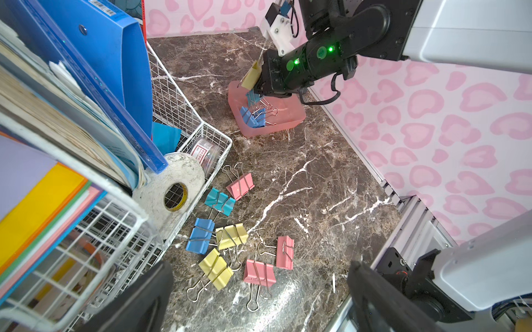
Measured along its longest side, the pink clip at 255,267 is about 5.4 centimeters.
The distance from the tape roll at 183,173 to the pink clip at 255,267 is 18.9 centimeters.
